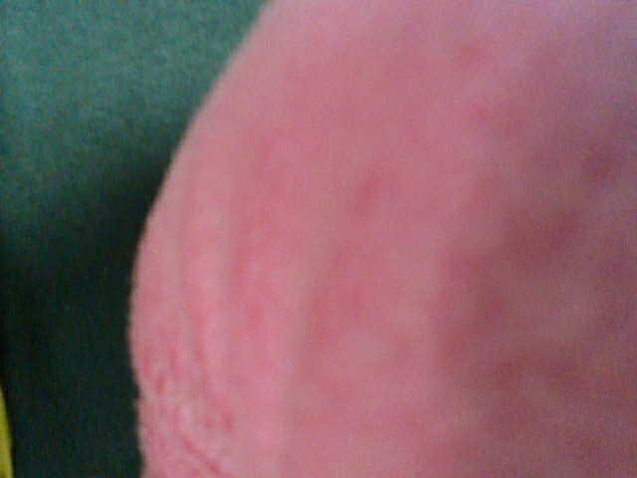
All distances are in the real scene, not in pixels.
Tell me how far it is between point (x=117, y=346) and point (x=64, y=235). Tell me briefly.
From point (x=117, y=346) to point (x=64, y=235) it is 2.9 cm.
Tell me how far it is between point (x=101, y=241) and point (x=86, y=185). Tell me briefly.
The distance separating point (x=101, y=241) and point (x=86, y=185) is roughly 1.4 cm.
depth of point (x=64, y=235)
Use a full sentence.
Seen from the camera, point (x=64, y=235) lies at a depth of 14.3 cm.
